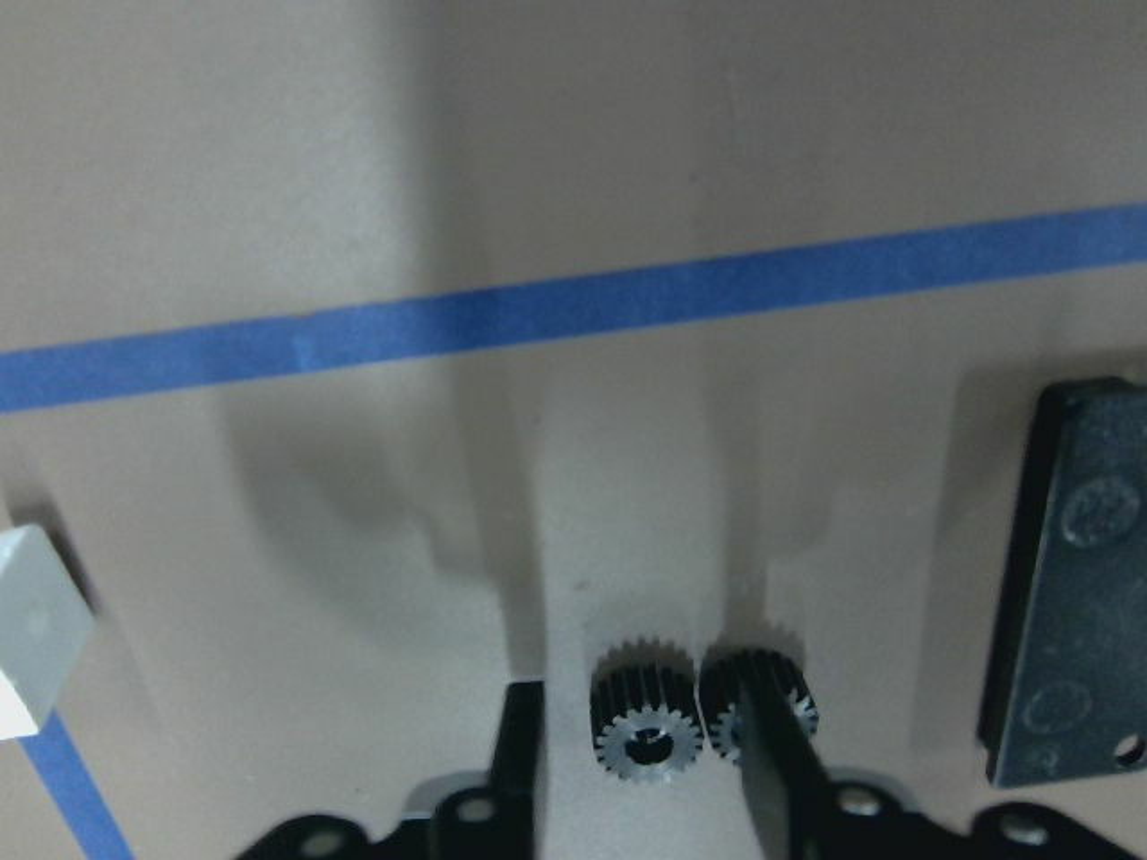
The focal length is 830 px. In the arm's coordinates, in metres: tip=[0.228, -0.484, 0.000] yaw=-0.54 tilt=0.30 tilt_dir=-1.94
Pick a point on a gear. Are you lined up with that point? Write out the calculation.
Gear: pixel (647, 724)
Spot straight below the gripper: (642, 731)
Error right in the picture ≈ 0.000 m
Error up in the picture ≈ 0.004 m
Picture right, in the arm's axes = (cos(yaw), sin(yaw)) = (cos(-0.54), sin(-0.54)) = (0.858, -0.514)
Picture up, in the arm's axes = (-sin(yaw), cos(yaw)) = (0.514, 0.858)
Move = error right * picture right + error up * picture up = 0.000 * (0.858, -0.514) + 0.004 * (0.514, 0.858) = (0.002, 0.003) m
Target = tip + move = (0.228, -0.484) + (0.002, 0.003) = (0.230, -0.481) m
Length of the move = sqrt(0.002^2 + 0.003^2) = 0.004 m
Lined up (within 0.02 m)? 0.004 < 0.02, so yes
